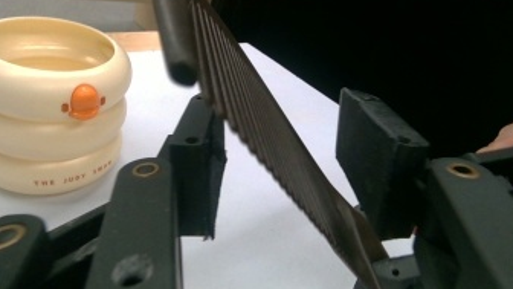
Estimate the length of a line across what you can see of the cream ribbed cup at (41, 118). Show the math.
Real size ≈ 12.6 cm
Edge pixels: (41, 17), (41, 193)
Apparent size = 193 - 17 = 176 px
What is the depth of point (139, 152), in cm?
30.3
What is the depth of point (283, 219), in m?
0.288
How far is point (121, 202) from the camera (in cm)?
6.2
